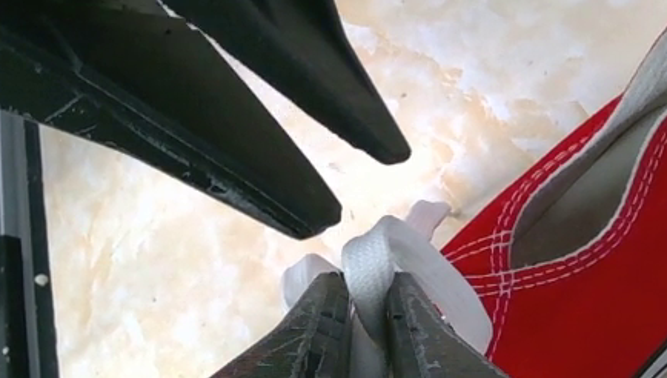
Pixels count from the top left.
How far is pixel (650, 349) from where the picture was taken?
about 7.0 inches

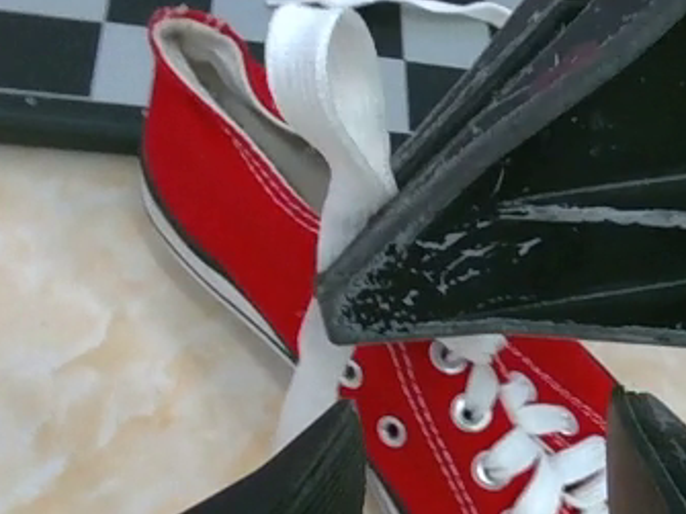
How far is pixel (490, 310) from where the picture was taken?
about 5.8 inches

